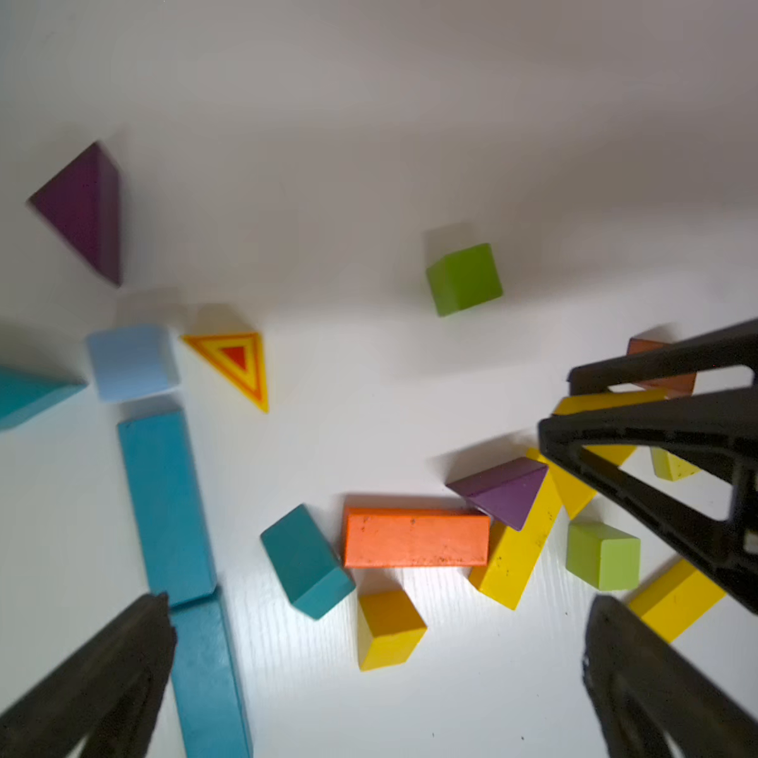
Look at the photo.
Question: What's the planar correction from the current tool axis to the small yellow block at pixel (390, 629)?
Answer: 6 mm right, 119 mm down.

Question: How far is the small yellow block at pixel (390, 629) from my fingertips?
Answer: 142 mm.

